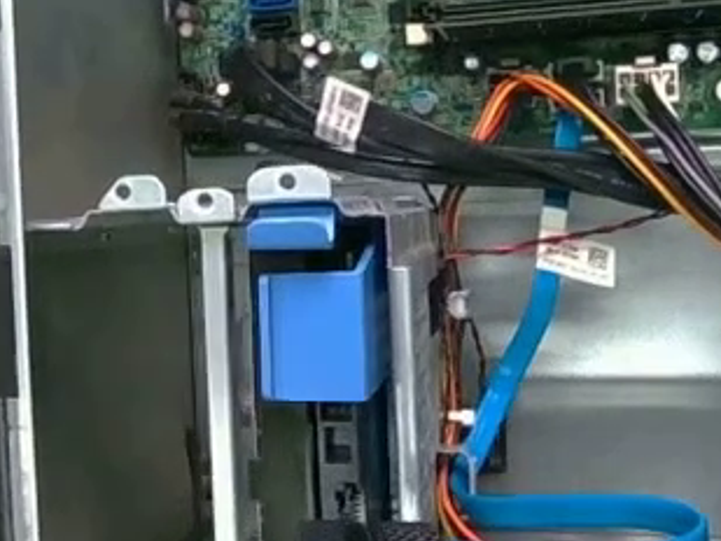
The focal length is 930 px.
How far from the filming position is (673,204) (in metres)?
0.258

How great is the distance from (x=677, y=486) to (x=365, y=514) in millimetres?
179

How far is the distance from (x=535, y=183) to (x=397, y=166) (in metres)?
0.039

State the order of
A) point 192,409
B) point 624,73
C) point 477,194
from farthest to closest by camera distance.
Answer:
1. point 192,409
2. point 477,194
3. point 624,73

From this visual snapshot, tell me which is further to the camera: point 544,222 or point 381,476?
point 544,222

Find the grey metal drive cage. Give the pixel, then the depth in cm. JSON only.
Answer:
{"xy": [227, 336], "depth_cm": 19.6}

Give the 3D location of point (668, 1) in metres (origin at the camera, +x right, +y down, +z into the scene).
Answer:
(0.098, -0.086, 0.297)

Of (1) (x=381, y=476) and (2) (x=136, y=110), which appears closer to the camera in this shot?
(1) (x=381, y=476)

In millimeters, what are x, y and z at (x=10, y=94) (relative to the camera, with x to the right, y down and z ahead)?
(-73, -37, 187)

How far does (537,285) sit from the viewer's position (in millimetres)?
270

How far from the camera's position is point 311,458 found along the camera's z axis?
0.647ft

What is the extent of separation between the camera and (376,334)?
0.197 metres

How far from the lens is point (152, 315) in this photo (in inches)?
12.45

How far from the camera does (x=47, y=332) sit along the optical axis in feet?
0.781

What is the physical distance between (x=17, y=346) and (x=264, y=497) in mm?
61

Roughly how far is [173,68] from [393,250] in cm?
16.1

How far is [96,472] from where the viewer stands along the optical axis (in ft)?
0.860

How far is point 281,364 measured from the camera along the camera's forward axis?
0.191m
